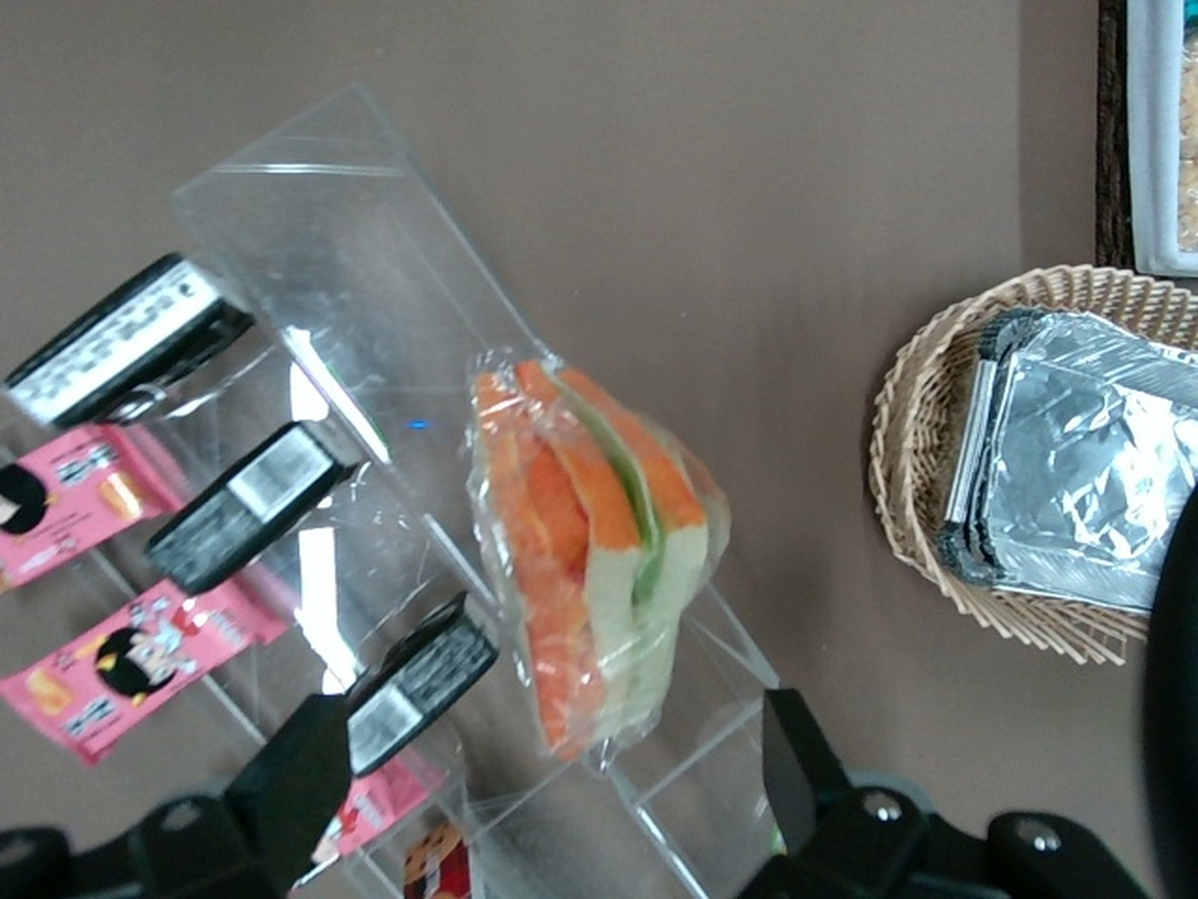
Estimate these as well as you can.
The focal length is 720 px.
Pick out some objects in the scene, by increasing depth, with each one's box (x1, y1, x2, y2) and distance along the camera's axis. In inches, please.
1. wrapped sandwich: [470, 360, 730, 759], 7.1 in
2. clear acrylic display stand: [140, 88, 775, 899], 10.4 in
3. pink snack package: [0, 425, 180, 592], 12.6 in
4. pink snack package: [0, 579, 286, 764], 12.8 in
5. wicker basket: [869, 266, 1198, 663], 15.9 in
6. silver foil packet: [940, 309, 1198, 611], 17.5 in

